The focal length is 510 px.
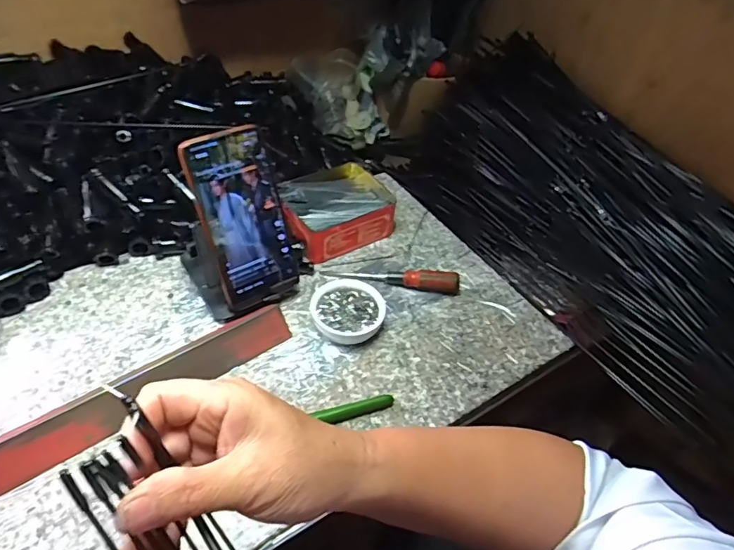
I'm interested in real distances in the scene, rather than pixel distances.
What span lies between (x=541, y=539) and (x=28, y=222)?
557 mm

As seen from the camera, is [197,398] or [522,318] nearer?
[197,398]

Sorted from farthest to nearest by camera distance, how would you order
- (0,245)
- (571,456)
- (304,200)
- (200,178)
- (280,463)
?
(304,200), (0,245), (200,178), (571,456), (280,463)

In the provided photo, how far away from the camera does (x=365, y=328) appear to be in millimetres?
513

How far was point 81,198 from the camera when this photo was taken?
0.540 meters

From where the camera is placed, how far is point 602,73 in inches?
32.58

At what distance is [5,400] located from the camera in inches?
17.55

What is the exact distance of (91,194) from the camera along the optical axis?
0.544m

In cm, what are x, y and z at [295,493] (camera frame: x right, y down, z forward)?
(-3.4, 10.4, 24.4)

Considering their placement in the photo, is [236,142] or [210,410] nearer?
[210,410]

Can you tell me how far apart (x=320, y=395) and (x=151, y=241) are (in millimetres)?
260

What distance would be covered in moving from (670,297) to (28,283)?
665mm

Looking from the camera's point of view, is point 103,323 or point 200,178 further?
point 103,323

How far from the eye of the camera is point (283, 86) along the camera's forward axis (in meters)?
0.814

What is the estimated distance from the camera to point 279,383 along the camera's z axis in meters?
0.479

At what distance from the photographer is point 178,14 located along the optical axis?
687 millimetres

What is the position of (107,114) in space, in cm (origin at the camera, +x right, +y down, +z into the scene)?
(-30.1, -18.6, 60.2)

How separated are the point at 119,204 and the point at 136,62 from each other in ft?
0.803

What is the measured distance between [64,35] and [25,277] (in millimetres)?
320

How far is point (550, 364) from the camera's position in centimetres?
52.9

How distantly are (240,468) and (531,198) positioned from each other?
1.785 ft

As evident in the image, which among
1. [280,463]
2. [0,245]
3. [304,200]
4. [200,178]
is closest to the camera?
[280,463]

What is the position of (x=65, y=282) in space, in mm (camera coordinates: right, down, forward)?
(-318, 8, 548)
